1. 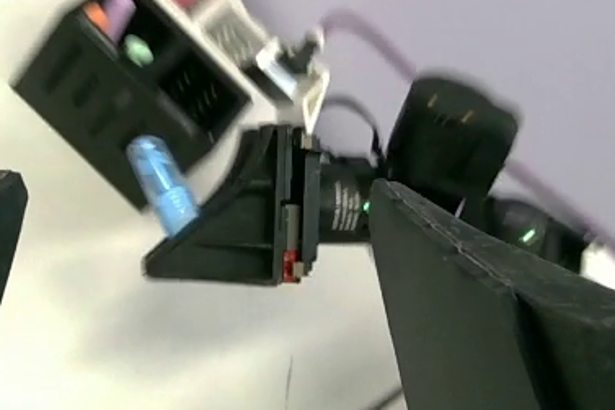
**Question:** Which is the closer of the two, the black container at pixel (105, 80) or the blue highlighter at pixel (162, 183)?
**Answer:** The blue highlighter

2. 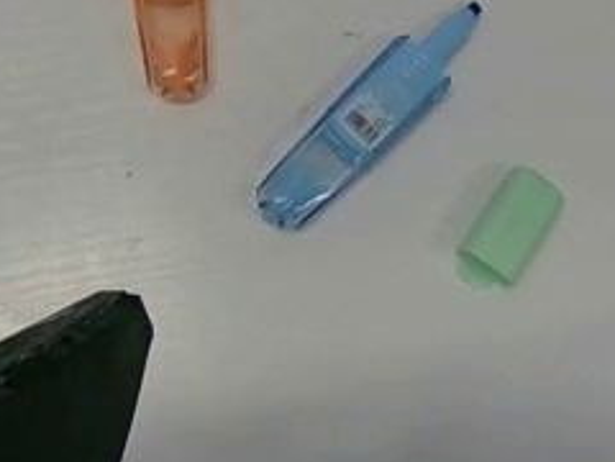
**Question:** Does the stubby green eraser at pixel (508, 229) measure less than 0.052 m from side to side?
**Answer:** Yep

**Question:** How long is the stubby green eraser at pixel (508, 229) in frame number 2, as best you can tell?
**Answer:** 0.043 m

